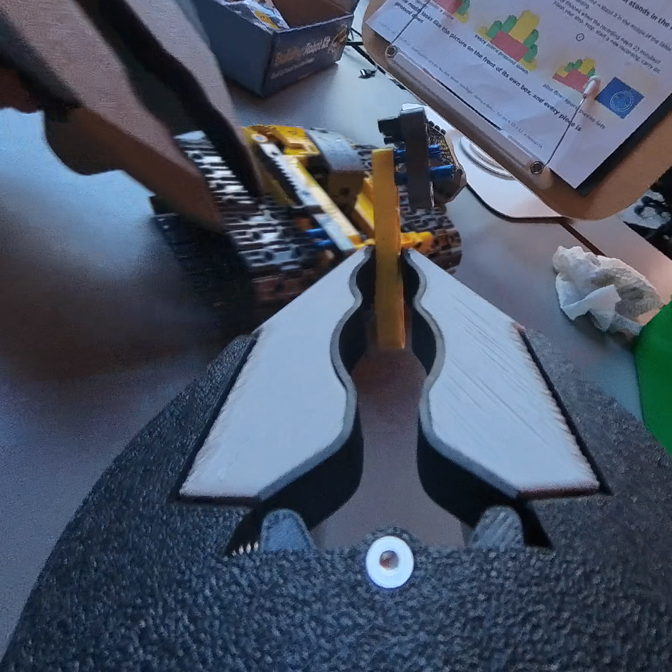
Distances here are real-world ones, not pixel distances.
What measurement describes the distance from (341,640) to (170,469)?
0.124ft

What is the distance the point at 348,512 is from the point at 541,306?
243 millimetres

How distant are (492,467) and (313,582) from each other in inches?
1.25

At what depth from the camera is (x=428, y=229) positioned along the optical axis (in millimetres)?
219

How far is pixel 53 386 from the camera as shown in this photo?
18.0 centimetres

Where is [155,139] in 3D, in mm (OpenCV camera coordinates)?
(-66, -75, 161)

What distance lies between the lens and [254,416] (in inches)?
3.16

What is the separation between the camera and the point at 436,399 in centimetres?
7.9

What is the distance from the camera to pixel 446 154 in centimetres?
36.4

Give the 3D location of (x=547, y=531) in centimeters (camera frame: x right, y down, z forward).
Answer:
(3.0, 2.7, 5.8)

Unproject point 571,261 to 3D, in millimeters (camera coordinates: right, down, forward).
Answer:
(218, -69, 351)

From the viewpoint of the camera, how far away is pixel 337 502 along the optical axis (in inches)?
3.08

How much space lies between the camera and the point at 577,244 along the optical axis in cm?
43.3

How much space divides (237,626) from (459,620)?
2.5 centimetres

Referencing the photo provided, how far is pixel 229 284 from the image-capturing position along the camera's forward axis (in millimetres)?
204

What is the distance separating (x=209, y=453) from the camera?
7.5 cm
